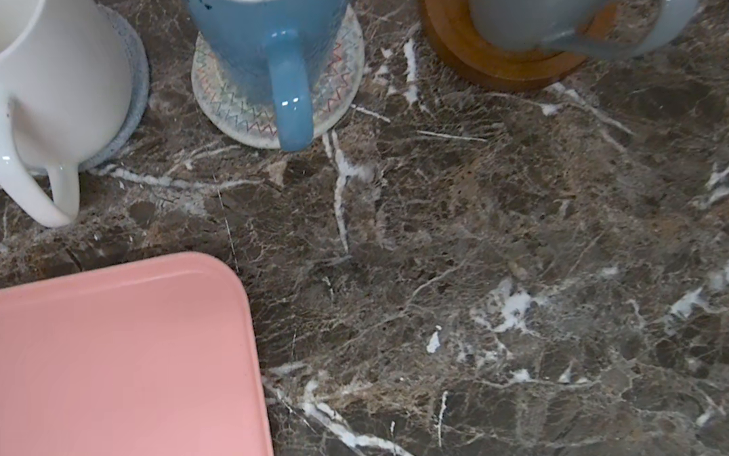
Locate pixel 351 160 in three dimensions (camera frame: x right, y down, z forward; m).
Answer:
(-0.010, -0.036, 0.282)

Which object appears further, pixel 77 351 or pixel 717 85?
pixel 717 85

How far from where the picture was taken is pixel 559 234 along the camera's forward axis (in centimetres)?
28.6

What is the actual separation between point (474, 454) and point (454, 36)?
0.724 feet

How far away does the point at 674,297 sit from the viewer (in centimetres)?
28.5

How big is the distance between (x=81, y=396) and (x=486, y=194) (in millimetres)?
256

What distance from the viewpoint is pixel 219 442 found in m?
0.227

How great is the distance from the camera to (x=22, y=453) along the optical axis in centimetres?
20.8

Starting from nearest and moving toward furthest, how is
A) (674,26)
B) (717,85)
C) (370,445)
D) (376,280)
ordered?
(674,26) < (370,445) < (376,280) < (717,85)

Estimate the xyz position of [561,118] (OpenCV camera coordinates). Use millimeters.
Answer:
(108, -56, 304)

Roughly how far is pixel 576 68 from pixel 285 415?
249 millimetres

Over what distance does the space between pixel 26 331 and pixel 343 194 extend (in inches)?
7.93

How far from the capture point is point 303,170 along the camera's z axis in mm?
276

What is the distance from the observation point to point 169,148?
269 millimetres

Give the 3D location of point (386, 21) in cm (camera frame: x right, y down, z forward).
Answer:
(0.9, -11.7, 30.7)

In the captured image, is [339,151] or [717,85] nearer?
[339,151]

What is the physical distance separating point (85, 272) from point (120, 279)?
0.063ft

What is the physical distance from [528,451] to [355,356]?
10.1cm

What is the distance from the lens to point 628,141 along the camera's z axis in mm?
305

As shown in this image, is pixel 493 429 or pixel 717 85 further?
pixel 717 85

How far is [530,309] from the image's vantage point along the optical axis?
0.273 metres

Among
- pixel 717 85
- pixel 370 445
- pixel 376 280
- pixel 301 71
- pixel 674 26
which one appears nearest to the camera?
pixel 301 71

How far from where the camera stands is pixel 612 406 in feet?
0.870
